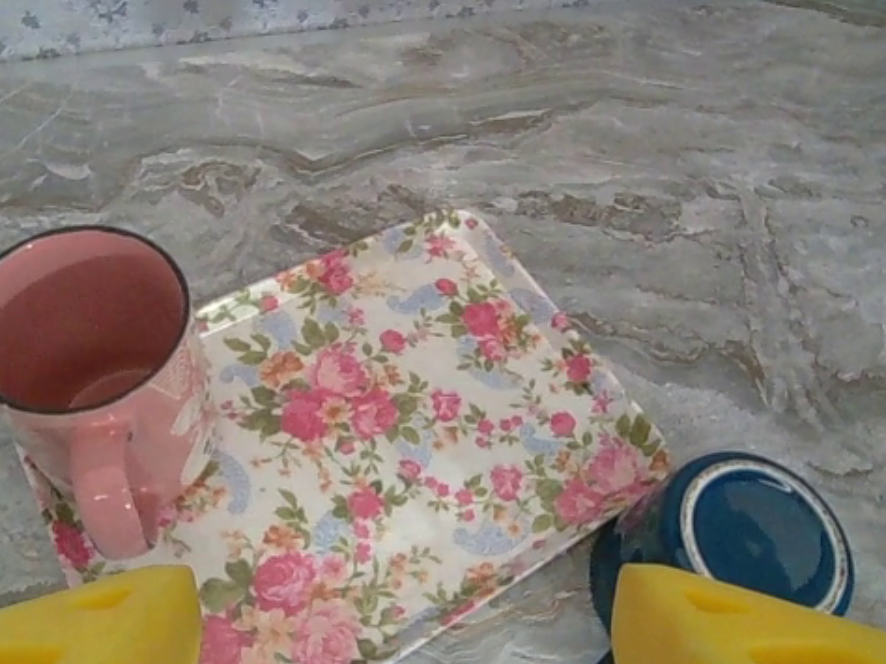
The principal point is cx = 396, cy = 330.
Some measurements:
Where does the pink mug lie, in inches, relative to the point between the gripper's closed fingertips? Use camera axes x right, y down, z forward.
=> (-5.9, -0.7, 10.4)
